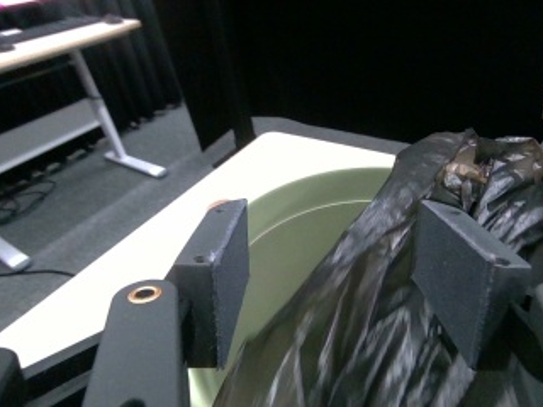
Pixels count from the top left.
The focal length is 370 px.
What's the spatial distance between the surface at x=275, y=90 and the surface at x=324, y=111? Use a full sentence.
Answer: Going straight from the surface at x=275, y=90 to the surface at x=324, y=111 covers 0.27 m.
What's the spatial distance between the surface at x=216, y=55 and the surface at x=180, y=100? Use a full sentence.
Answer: Going straight from the surface at x=216, y=55 to the surface at x=180, y=100 covers 1.26 m.
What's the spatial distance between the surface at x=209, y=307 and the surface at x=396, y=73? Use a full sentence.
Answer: Going straight from the surface at x=209, y=307 to the surface at x=396, y=73 covers 1.47 m.
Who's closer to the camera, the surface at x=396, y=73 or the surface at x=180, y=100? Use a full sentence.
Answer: Of the surface at x=396, y=73 and the surface at x=180, y=100, the shallower in depth is the surface at x=396, y=73.
